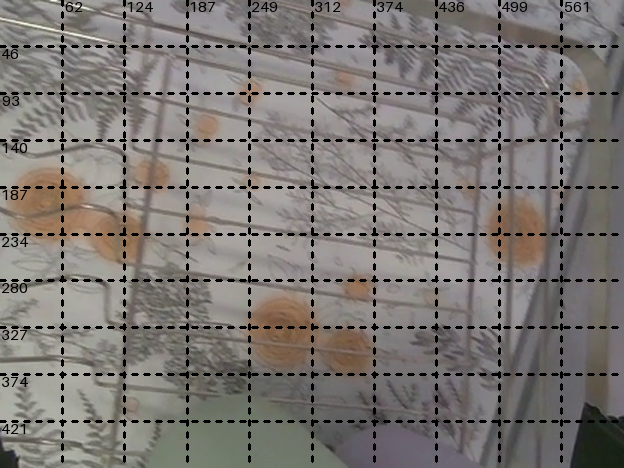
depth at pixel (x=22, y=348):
31 cm
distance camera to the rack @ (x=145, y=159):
35 cm
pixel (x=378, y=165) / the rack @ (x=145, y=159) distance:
14 cm
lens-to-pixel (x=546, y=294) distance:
41 cm
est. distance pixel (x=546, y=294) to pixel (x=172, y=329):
24 cm
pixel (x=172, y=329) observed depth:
34 cm
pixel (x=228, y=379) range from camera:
34 cm
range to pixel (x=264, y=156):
37 cm
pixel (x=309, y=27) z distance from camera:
39 cm
